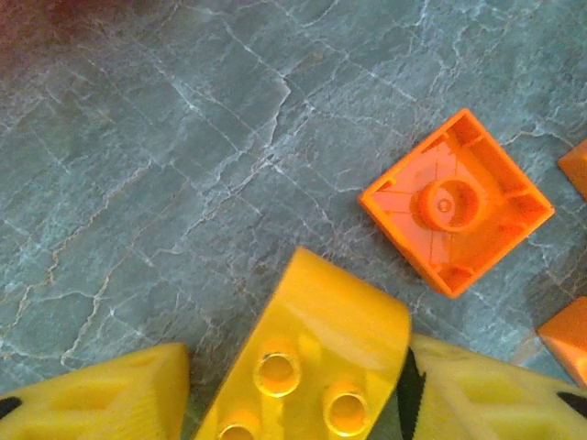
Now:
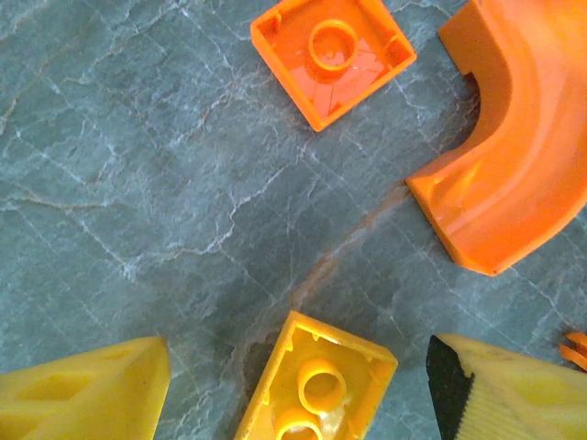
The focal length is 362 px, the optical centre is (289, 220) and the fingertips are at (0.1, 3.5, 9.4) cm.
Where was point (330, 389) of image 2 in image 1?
out of view
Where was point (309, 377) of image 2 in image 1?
out of view
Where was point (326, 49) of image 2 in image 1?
[441, 200]
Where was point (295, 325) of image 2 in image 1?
out of view
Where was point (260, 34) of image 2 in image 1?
[374, 202]
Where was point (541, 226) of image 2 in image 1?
out of view
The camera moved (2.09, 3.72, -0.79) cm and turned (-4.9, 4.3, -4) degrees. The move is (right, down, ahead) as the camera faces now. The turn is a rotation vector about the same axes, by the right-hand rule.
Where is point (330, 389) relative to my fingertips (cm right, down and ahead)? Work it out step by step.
In image 1: out of view, so can't triangulate
Estimated depth ≈ 10.1 cm
Right of the camera = (x - centre x) × depth / focal length = (330 - 289) × 10.1 / 362 = 1.1 cm
Down from the camera = (y - centre y) × depth / focal length = (389 - 220) × 10.1 / 362 = 4.7 cm
From the fingertips = (right, down, depth) - fingertips = (1.1, 4.7, 10.1) - (0.1, 3.5, 9.4) = (1.0, 1.2, 0.7) cm
Between the fingers? maybe
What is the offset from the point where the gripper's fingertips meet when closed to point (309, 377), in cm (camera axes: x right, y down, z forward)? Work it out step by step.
In image 1: out of view, so can't triangulate
Estimated depth ≈ 9.7 cm
Right of the camera = (x - centre x) × depth / focal length = (309 - 289) × 9.7 / 362 = 0.5 cm
Down from the camera = (y - centre y) × depth / focal length = (377 - 220) × 9.7 / 362 = 4.2 cm
From the fingertips = (right, down, depth) - fingertips = (0.5, 4.2, 9.7) - (0.1, 3.5, 9.4) = (0.4, 0.7, 0.3) cm
Between the fingers? yes
